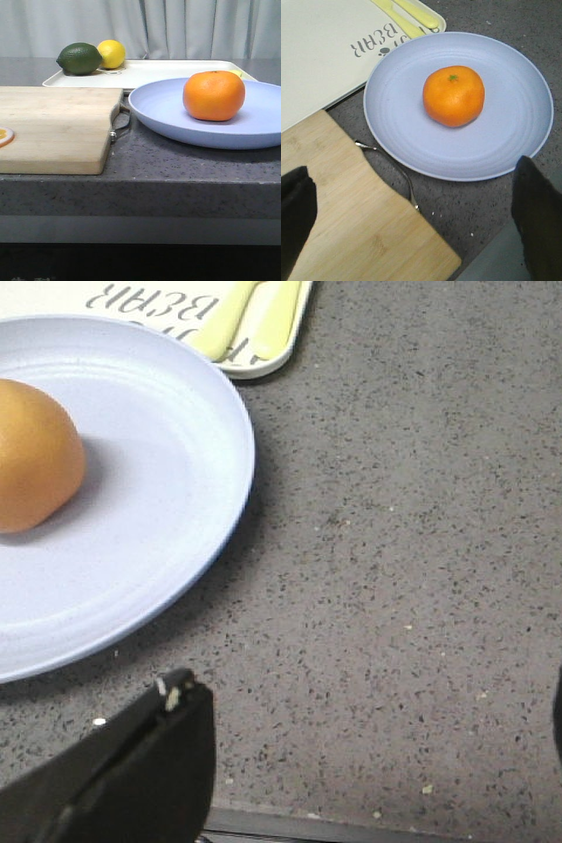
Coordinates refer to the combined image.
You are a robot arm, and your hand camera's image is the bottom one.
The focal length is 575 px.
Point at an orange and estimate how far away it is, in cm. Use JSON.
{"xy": [33, 457], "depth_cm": 25.4}
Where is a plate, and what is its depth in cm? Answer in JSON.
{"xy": [139, 515], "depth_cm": 30.0}
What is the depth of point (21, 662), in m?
0.23
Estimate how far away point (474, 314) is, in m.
0.41
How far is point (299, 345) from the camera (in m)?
0.38
